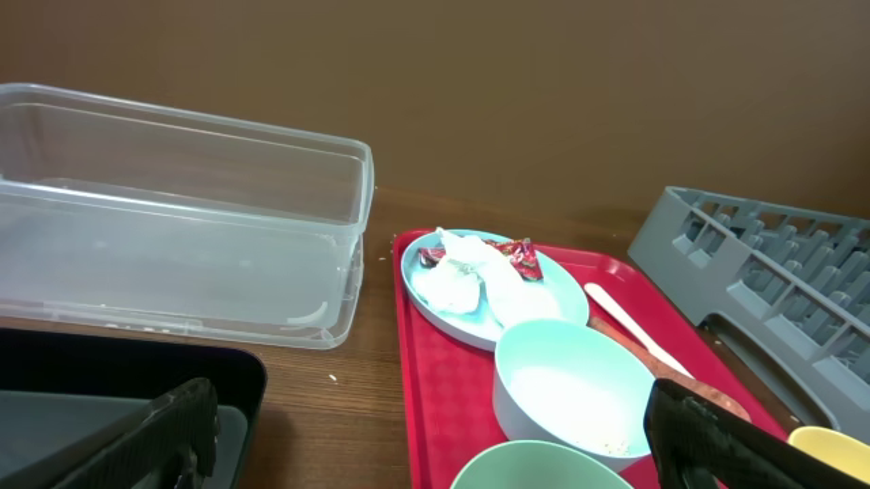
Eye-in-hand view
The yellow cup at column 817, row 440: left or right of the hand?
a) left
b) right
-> b
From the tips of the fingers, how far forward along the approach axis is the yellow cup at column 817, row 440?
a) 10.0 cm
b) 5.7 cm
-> a
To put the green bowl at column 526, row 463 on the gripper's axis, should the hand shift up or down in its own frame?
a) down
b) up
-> a
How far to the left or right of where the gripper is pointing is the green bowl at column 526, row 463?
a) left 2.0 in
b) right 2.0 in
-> b
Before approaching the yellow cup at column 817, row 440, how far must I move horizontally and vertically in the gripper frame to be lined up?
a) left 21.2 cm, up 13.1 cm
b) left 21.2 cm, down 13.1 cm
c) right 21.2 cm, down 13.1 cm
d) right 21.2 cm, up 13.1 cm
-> c
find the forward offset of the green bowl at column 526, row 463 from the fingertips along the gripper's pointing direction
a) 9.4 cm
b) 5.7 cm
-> a
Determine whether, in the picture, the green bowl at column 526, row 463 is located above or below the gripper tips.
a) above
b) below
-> b
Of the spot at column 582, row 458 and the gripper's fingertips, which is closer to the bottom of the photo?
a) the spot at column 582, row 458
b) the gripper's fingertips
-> a
